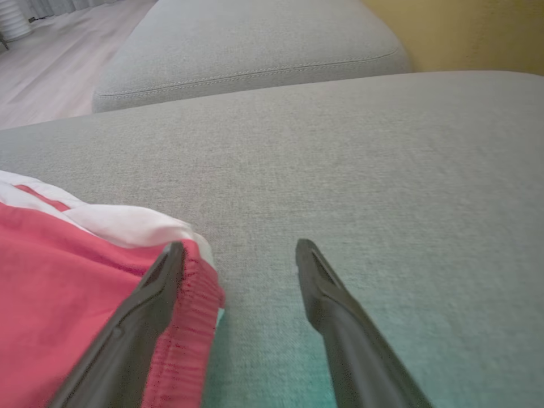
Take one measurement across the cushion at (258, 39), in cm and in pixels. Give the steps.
Physical span ≈ 49.1 cm
Endpoints: (113, 58), (383, 23)
Apparent span = √((383 − 113)² + (58 − 23)²) = 272 px
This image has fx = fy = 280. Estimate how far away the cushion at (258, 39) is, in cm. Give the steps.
Distance from the camera = focal length × physical span / apparent span = 280 × 49.1 / 272 = 50.5 cm
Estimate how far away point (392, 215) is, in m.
0.161
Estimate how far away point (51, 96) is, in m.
1.417
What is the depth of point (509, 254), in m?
0.138
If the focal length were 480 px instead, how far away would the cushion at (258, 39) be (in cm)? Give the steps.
Distance from the camera = focal length × physical span / apparent span = 480 × 49.1 / 272 = 86.6 cm
